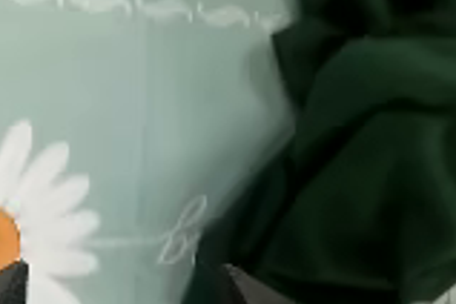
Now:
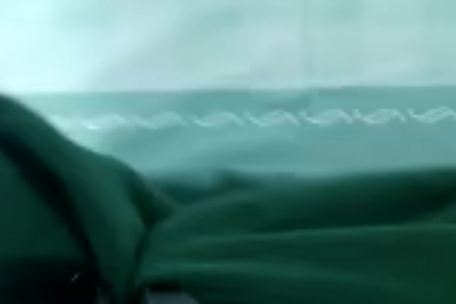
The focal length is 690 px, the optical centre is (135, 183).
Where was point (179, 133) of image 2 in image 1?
out of view
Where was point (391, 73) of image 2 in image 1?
out of view
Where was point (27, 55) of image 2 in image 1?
out of view
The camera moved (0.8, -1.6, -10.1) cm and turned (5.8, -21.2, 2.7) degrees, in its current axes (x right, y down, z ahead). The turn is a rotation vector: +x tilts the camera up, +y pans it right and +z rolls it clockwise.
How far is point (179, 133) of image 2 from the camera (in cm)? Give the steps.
Same point in image 1: out of view, so can't triangulate
Depth by eye ≈ 42.1 cm
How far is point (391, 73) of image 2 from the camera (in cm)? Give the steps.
Same point in image 1: out of view, so can't triangulate
Depth by eye ≈ 43.4 cm
